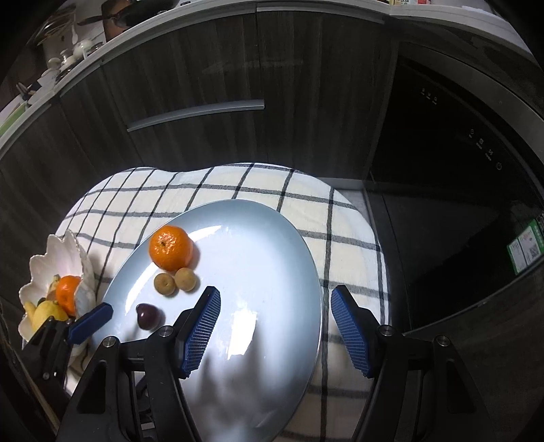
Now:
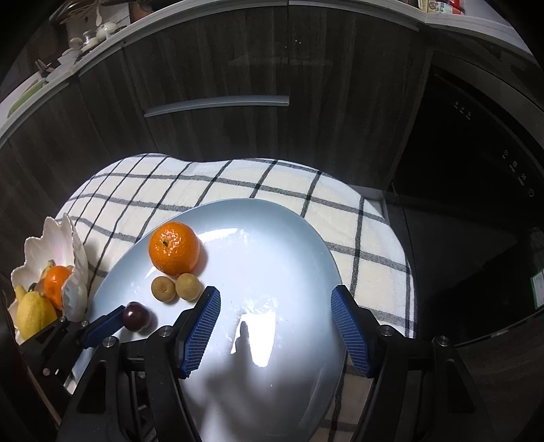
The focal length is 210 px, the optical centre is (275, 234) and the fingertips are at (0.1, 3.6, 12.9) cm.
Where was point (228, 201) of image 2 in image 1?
[213, 204]
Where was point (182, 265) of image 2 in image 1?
[179, 260]
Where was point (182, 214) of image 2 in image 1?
[174, 219]
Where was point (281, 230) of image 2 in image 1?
[262, 225]
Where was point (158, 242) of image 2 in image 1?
[157, 243]
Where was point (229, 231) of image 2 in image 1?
[215, 228]
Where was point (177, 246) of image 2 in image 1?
[173, 245]
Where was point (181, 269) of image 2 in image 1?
[178, 264]
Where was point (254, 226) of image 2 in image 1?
[238, 223]
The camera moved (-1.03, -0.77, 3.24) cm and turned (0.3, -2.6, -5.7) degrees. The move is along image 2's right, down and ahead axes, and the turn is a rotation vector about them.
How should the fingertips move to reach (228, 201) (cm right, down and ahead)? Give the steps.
Match in image 1: (213, 204)
Lens distortion: small
Without the rotation = (213, 204) rotated by (-0.3, 2.6, 5.7) degrees = (226, 200)
Parallax in x = 226 - 228 = -2 px, too small to triangulate
Estimated depth ≈ 20.3 cm
Right of the camera ≈ -4.7 cm
Down from the camera ≈ -3.2 cm
Offset = (right, down, depth) - fingertips = (-4.7, -3.2, 20.3) - (0.1, 3.6, 12.9) = (-4.8, -6.8, 7.4) cm
Between the fingers? no
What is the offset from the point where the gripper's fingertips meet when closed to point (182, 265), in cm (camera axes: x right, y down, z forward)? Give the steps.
Match in image 1: (179, 260)
Lens distortion: small
Without the rotation = (179, 260) rotated by (-0.3, 2.6, 5.7) degrees = (188, 252)
Parallax in y = 252 - 265 = -13 px
Pixels from centre = 252 - 234 = 18 px
Depth = (focal length · move down - pixels from centre · move ahead) / parallax = (210 · (-0.77) - 18 · 3.24) / (-13) = (-161.7 - 58.32) / (-13) = -220.02 / (-13) = 16.9 cm
Right of the camera ≈ -8.1 cm
Down from the camera ≈ 2.7 cm
Offset = (right, down, depth) - fingertips = (-8.1, 2.7, 16.9) - (0.1, 3.6, 12.9) = (-8.2, -0.9, 4.0) cm
Between the fingers? no
